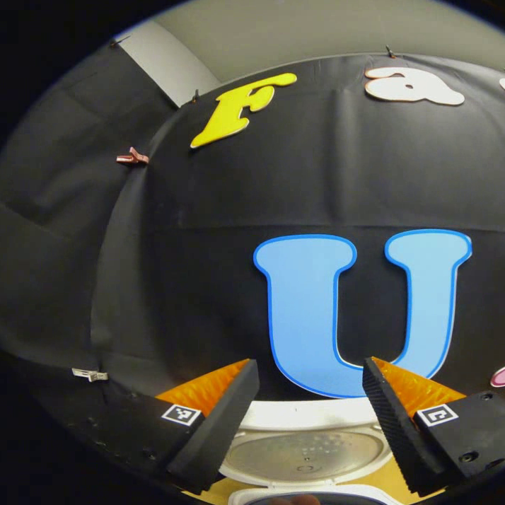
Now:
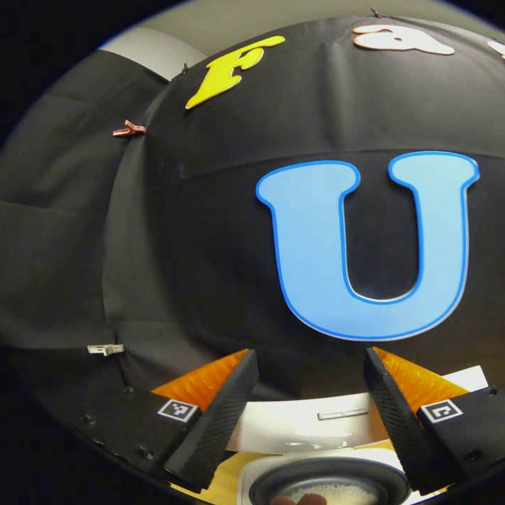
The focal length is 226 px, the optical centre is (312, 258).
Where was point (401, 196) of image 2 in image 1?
[394, 274]
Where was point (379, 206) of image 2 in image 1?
[372, 283]
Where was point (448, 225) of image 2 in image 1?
[436, 303]
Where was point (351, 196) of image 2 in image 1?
[346, 273]
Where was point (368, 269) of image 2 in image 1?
[356, 340]
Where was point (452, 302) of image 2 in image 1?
[432, 370]
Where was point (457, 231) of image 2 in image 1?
[445, 308]
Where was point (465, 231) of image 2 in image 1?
[451, 308]
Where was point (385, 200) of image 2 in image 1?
[378, 277]
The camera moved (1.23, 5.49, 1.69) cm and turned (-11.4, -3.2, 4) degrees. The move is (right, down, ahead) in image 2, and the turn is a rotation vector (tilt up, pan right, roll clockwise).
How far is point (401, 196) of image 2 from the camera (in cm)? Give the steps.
In image 1: (394, 274)
Lens distortion: too large to triangulate
Depth by eye ≈ 29.0 cm
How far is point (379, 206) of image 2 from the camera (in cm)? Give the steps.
In image 1: (372, 283)
Lens distortion: too large to triangulate
Depth by eye ≈ 30.2 cm
